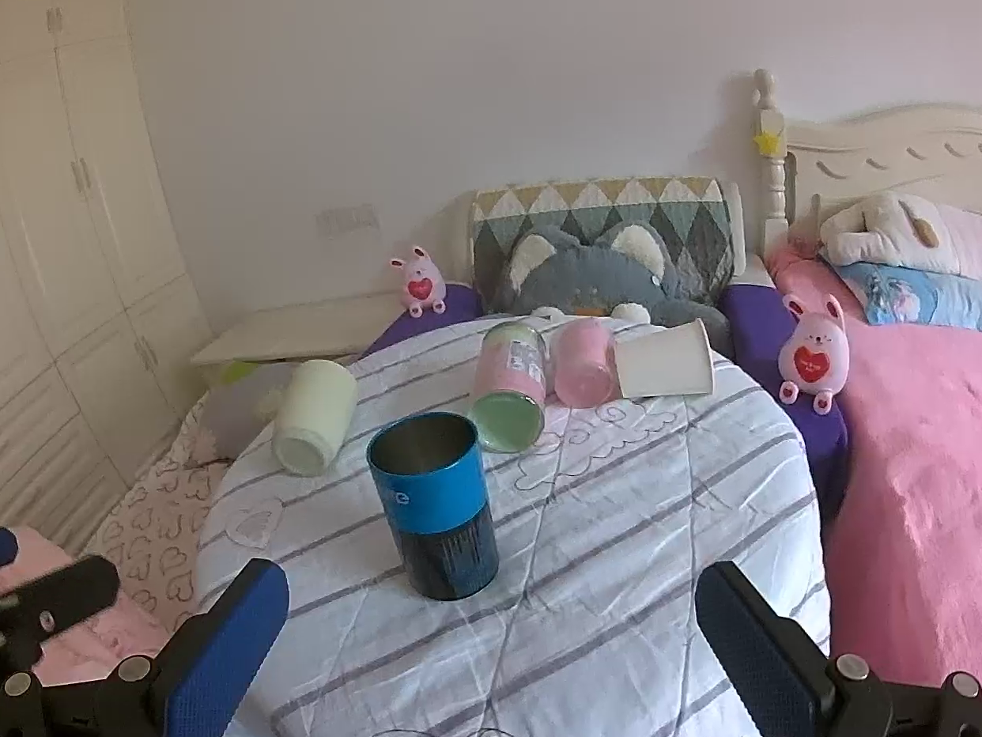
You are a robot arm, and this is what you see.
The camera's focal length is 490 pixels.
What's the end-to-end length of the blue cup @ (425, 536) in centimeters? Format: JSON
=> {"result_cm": 12.1}
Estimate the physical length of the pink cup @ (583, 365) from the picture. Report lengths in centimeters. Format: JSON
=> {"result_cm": 8.9}
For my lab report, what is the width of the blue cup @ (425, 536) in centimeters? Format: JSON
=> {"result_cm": 6.0}
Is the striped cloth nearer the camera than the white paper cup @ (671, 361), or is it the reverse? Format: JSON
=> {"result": "striped cloth"}
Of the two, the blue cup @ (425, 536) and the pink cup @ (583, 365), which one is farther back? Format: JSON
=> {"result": "pink cup"}
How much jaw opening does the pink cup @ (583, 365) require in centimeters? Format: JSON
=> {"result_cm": 5.7}
